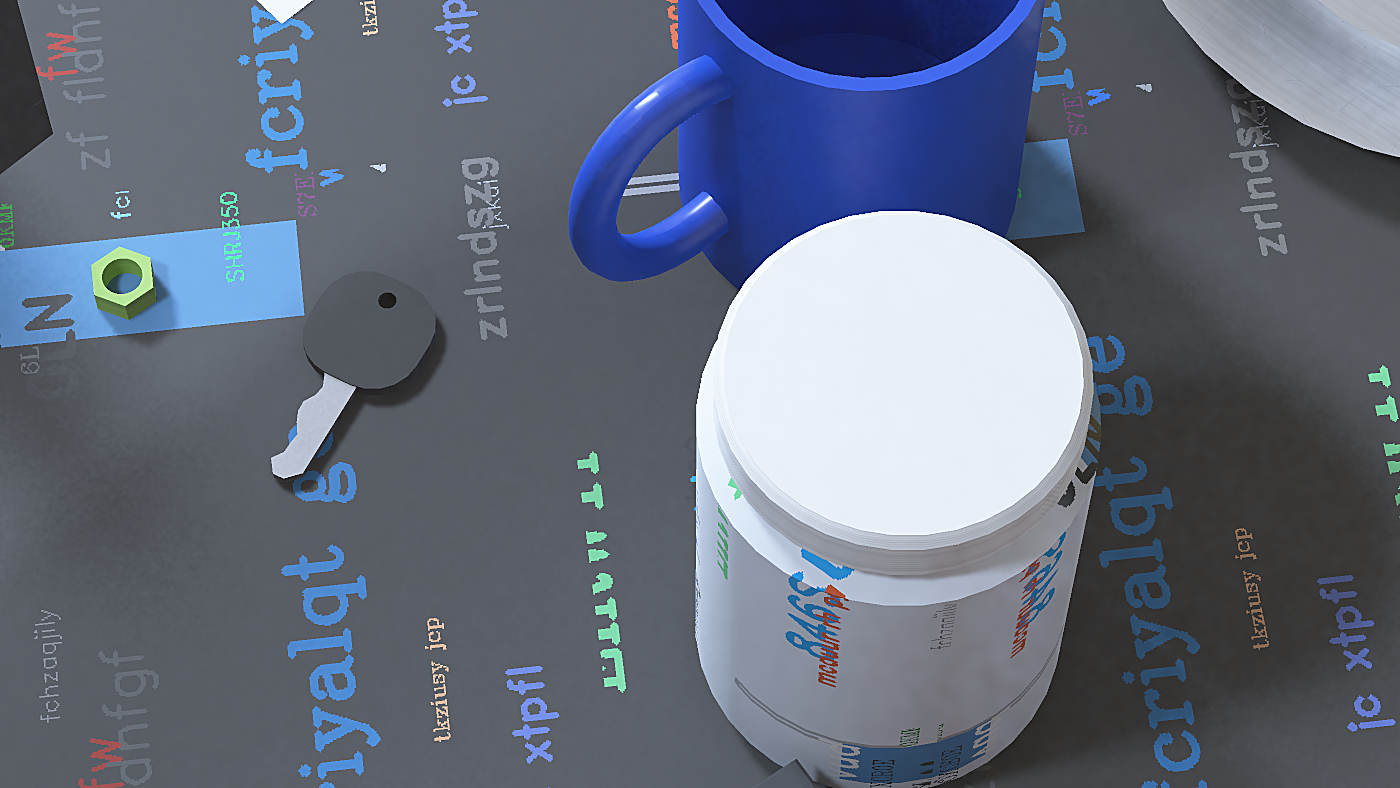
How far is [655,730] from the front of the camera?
2.816 feet

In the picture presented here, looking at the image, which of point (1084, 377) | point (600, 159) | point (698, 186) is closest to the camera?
point (1084, 377)

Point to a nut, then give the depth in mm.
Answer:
(119,266), 903 mm

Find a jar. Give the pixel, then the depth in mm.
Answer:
(891, 498), 749 mm

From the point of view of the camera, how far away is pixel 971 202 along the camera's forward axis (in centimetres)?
87.0

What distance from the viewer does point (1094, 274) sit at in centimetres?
90.7

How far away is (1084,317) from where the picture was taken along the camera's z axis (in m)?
0.902

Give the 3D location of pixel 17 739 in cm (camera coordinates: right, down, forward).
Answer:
(-14.1, 7.1, 85.7)

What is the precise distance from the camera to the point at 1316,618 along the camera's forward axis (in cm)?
87.0

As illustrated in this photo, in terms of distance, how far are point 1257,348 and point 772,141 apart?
0.128m

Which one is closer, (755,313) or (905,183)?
(755,313)

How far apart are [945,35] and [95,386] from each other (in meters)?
0.201

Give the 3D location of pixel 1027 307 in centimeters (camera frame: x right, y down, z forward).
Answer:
(6.0, -1.6, 76.6)

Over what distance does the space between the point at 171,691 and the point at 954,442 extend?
19.7 cm

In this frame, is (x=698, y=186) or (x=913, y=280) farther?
(x=698, y=186)

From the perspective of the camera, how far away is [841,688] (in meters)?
0.799

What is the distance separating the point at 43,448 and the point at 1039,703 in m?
0.219

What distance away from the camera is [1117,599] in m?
0.872

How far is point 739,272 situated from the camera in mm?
897
